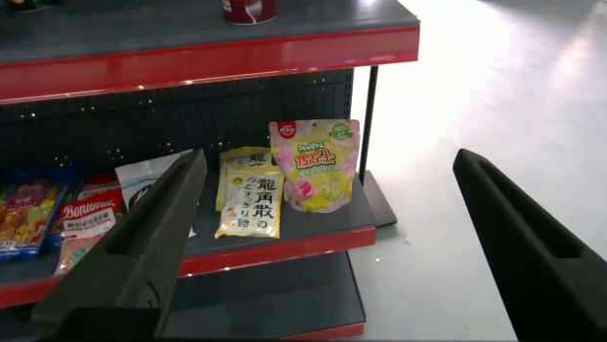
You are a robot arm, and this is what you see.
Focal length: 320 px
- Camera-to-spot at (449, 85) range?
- roughly 2023 millimeters
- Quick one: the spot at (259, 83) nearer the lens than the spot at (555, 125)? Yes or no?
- yes
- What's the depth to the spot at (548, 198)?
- roughly 1446 millimeters
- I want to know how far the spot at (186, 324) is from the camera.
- roughly 953 millimeters
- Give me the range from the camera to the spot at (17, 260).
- roughly 644 millimeters
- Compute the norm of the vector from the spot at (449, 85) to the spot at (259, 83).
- roughly 1658 millimeters
